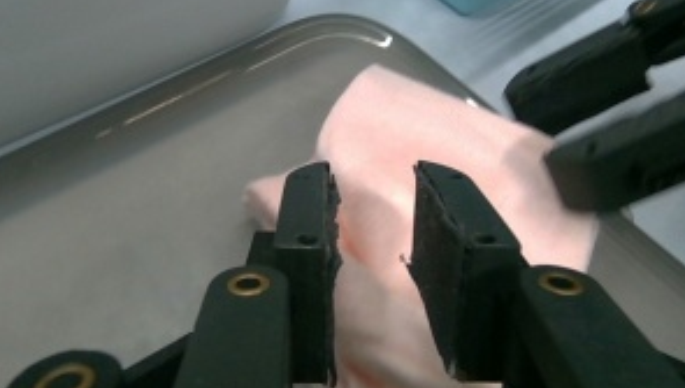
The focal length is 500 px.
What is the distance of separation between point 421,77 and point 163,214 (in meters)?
0.11

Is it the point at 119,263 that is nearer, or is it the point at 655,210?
the point at 119,263

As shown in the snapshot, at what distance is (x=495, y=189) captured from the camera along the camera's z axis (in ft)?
0.42

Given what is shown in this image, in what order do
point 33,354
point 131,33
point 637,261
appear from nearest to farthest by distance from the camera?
point 33,354, point 131,33, point 637,261

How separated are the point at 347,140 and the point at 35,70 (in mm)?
90

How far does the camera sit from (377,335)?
9.8 cm

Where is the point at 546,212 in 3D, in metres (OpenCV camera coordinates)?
(0.050, 0.004, 0.127)

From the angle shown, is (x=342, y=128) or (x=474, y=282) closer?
(x=474, y=282)

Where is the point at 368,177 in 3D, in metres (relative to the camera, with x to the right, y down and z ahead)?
(0.006, -0.004, 0.120)

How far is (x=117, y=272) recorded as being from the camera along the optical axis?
13.8cm

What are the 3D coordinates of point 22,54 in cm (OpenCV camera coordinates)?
(-8.6, -3.7, 12.8)

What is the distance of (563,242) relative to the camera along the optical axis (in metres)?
0.12

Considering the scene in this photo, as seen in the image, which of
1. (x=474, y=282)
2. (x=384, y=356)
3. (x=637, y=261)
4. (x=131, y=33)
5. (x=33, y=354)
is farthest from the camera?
(x=637, y=261)

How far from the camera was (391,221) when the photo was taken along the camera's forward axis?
0.11m

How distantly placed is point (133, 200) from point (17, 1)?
0.06 m

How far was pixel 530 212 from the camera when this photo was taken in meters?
0.13

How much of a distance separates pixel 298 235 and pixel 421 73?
141mm

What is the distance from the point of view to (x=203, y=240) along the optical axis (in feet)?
0.48

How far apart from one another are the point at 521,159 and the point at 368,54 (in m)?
0.09

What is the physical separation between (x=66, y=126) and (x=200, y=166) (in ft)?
0.14

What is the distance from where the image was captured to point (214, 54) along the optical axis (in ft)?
0.61

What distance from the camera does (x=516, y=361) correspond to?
0.07 meters
